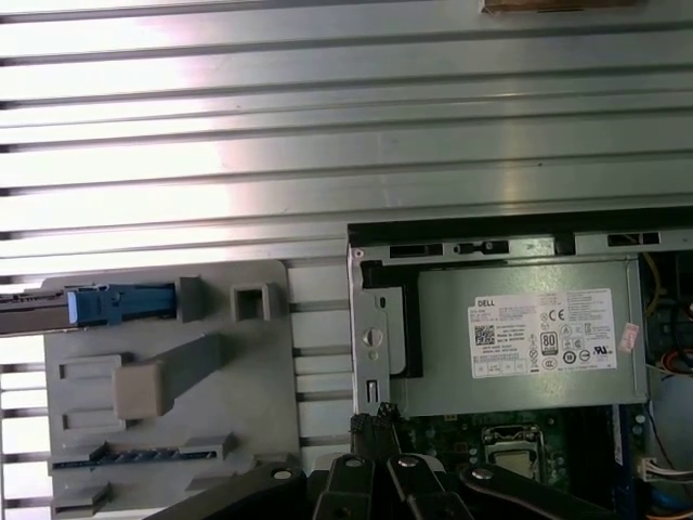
How much distance separates the camera from the spot at (676, 158) in mm? No need to be exact.
386 mm.
How much distance separates the camera from the spot at (261, 416) in mm? No need to be exact.
374 mm.
How much distance separates the camera from the spot at (478, 76) in mm? No need to be exact.
389 mm.
How much distance separates the camera from the spot at (525, 225) in mm? No need to be exact.
215 mm.
How much distance separates the camera from the spot at (222, 462) in mm? No need to be exact.
368 mm.
How much distance separates the camera from the spot at (206, 324) in mm? No need to be exact.
375 mm.
